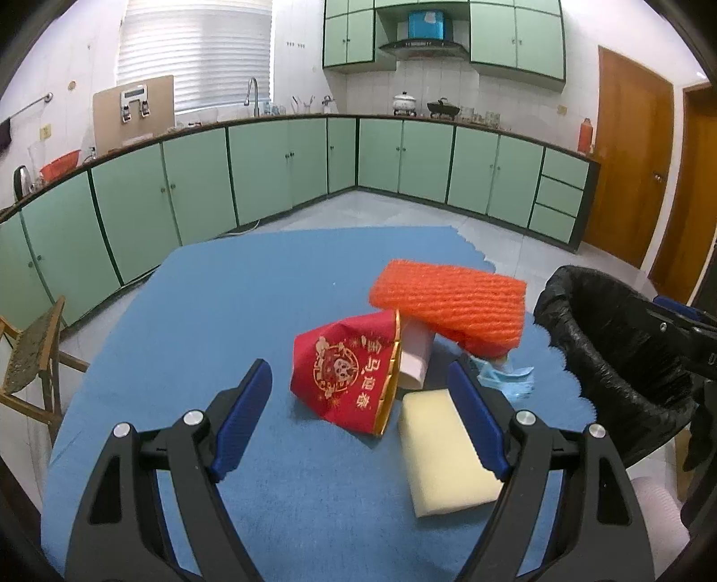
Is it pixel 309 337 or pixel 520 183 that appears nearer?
pixel 309 337

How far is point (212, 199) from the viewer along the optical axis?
4.763 ft

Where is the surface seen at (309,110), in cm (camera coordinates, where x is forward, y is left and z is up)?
(231.3, 52.3, 185.3)

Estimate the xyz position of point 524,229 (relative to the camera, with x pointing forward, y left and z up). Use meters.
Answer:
(1.894, -1.315, 0.515)

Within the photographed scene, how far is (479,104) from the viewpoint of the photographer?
77.53 inches

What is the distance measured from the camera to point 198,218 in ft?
4.659

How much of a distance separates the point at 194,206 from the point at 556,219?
99.52 inches

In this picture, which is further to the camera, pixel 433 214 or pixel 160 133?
pixel 433 214

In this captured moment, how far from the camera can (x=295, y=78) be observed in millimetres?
2007

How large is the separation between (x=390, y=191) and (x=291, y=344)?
2.442 metres

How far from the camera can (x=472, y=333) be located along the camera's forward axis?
0.191 m

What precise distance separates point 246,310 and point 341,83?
326.9cm

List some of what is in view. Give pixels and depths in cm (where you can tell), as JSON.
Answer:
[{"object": "red printed packet", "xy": [349, 372], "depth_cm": 20.7}, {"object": "wooden chair", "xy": [31, 354]}, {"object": "bin", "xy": [604, 331]}, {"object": "light blue wrapper", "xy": [510, 376], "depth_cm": 15.9}, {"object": "pink-white box", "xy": [414, 358], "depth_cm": 21.9}, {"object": "blue mat", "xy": [233, 314], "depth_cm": 30.4}]

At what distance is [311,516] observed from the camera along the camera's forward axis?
0.136 m

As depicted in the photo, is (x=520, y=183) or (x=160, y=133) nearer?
(x=160, y=133)

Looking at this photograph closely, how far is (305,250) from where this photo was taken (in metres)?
0.432

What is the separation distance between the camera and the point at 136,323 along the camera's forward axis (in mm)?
278

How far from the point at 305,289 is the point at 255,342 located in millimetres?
103
